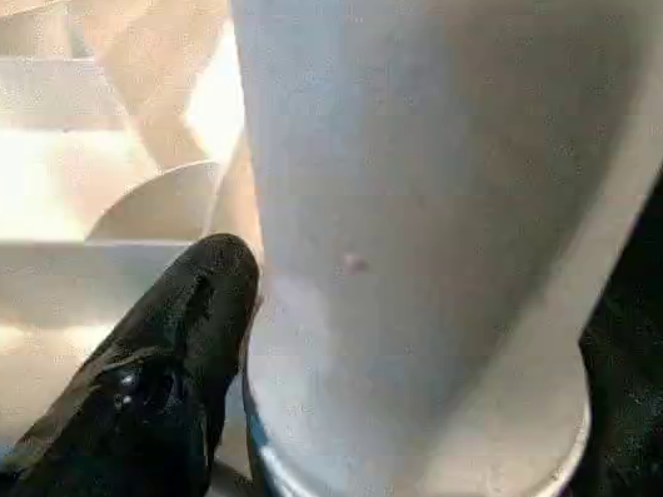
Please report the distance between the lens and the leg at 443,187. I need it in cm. 4.4 cm
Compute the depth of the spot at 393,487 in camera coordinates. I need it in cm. 7.0 cm
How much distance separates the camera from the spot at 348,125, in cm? 4.3 cm
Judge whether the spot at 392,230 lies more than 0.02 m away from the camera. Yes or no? yes
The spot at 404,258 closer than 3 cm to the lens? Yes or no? no
